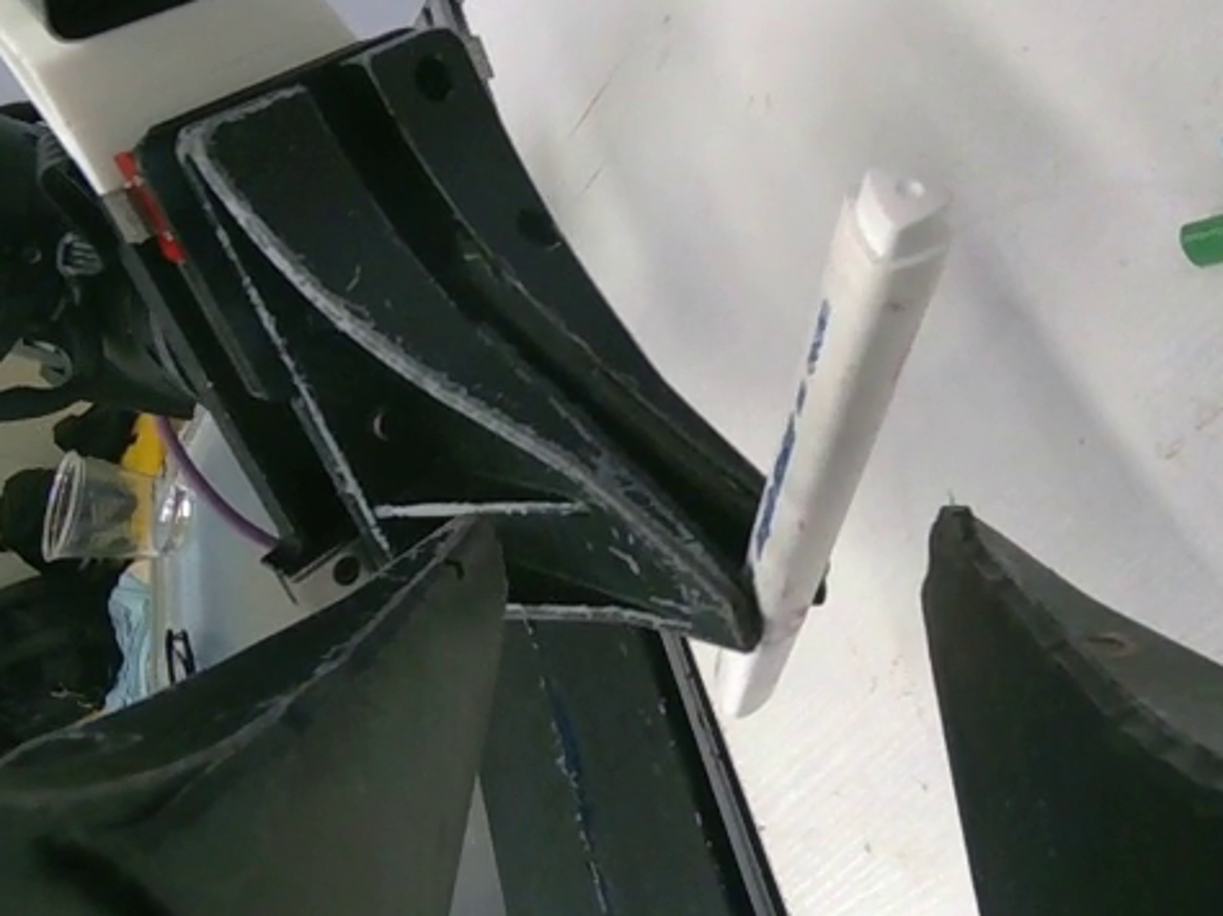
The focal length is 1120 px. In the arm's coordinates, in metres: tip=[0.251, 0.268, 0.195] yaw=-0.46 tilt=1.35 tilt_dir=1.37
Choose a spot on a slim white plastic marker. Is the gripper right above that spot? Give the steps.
Slim white plastic marker: at (886, 248)
Going straight down, the gripper lands at: (803, 550)
Error right in the picture ≈ 0.043 m
Error up in the picture ≈ 0.021 m
Picture right, in the arm's axes = (cos(yaw), sin(yaw)) = (cos(-0.46), sin(-0.46)) = (0.896, -0.444)
Picture up, in the arm's axes = (-sin(yaw), cos(yaw)) = (0.444, 0.896)
Move = error right × picture right + error up × picture up = 0.043 × (0.896, -0.444) + 0.021 × (0.444, 0.896) = (0.048, 0.000) m
Target = tip + move = (0.251, 0.268) + (0.048, 0.000) = (0.299, 0.268) m
Distance to move = √(0.048² + 0.000²) = 0.048 m
Lined up (within 0.02 m)? 0.048 ≥ 0.02, so no
